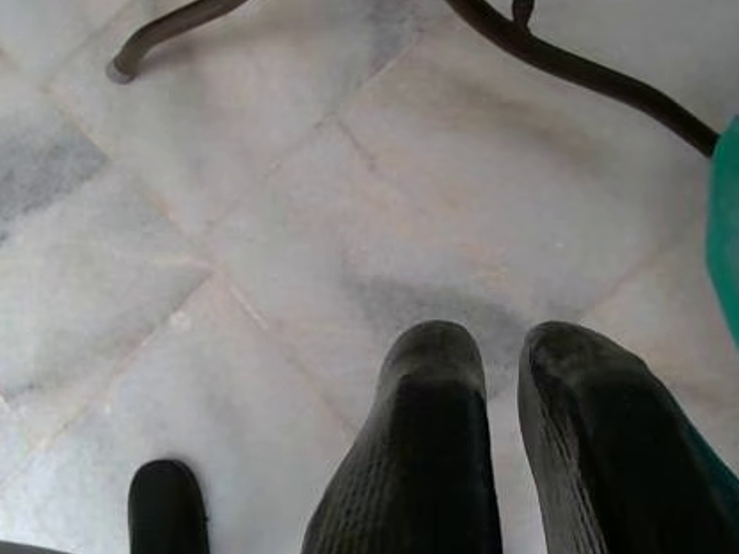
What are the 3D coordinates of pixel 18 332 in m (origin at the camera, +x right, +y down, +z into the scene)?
(-0.362, 0.058, 0.741)

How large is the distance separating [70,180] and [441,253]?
410 mm

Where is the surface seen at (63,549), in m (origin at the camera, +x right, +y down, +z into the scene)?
(-0.290, 0.258, 0.673)

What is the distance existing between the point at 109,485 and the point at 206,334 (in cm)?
17.0

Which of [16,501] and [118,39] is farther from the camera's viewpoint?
[118,39]

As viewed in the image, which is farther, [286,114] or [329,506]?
[286,114]

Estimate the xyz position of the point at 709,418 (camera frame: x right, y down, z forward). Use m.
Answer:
(0.300, 0.125, 0.613)

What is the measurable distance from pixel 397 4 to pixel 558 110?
208 mm

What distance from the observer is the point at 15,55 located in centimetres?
84.1

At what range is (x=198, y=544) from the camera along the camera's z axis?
25.09 inches

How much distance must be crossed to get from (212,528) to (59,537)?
0.498 feet

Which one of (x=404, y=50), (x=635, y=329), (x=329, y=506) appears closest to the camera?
(x=329, y=506)

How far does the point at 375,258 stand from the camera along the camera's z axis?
27.24 inches

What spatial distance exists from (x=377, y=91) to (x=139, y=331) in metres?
0.341

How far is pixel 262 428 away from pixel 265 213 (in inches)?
8.39

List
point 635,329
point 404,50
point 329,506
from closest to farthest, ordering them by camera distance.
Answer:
point 329,506 → point 635,329 → point 404,50

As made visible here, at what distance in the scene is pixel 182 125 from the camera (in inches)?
30.21

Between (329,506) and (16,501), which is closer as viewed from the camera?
(329,506)

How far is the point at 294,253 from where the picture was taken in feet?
2.320

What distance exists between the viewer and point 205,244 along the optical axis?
2.384 feet

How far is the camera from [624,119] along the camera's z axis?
68.2cm

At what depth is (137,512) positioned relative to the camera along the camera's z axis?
2.109 ft

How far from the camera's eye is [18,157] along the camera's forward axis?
0.799 m
